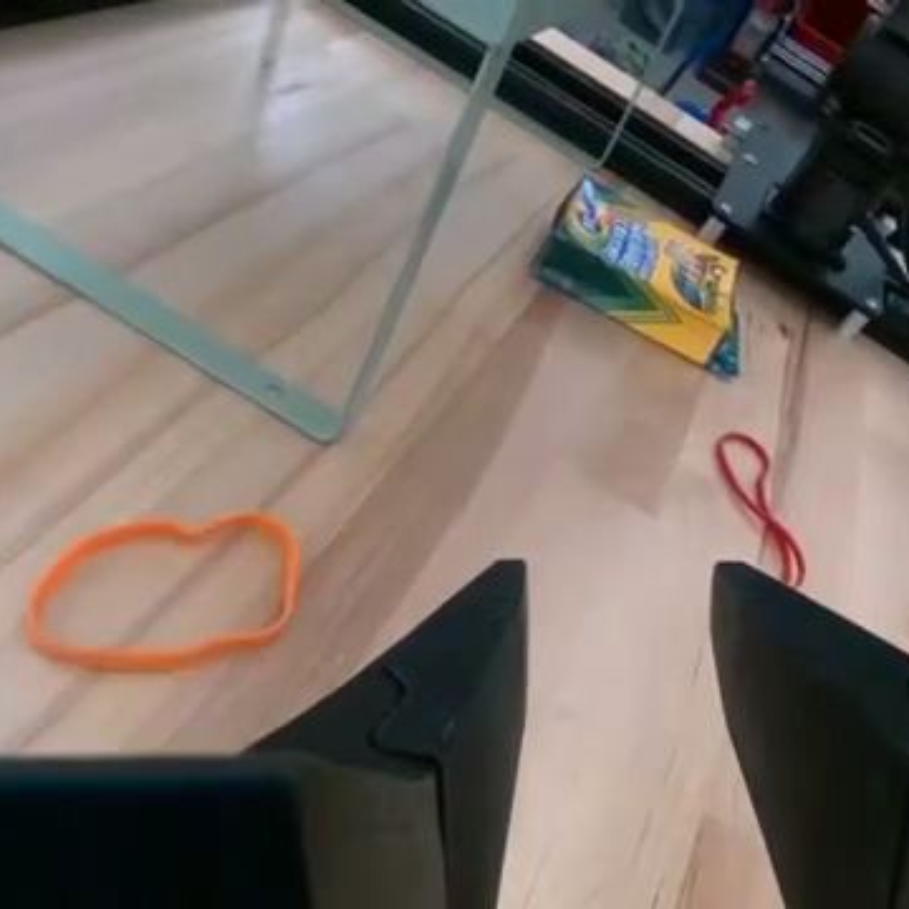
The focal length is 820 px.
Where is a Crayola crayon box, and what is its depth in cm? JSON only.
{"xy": [624, 261], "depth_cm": 40.0}
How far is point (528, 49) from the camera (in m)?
0.538
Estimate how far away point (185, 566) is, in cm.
22.3
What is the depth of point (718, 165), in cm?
55.7
